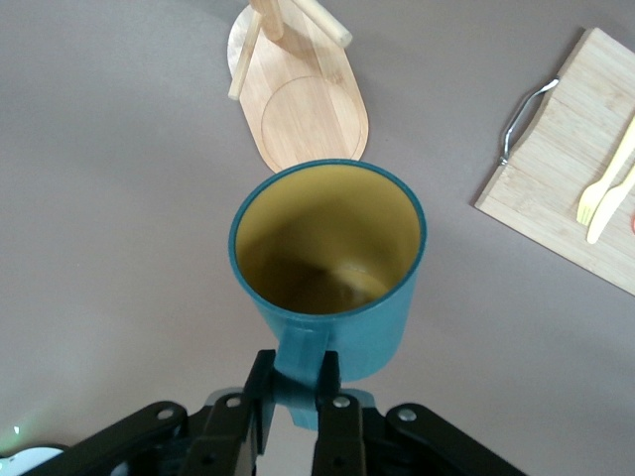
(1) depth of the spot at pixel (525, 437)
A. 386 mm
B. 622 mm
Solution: B.
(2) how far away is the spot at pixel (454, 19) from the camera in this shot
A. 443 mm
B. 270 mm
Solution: A.
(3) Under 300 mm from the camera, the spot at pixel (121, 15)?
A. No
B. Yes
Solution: A.
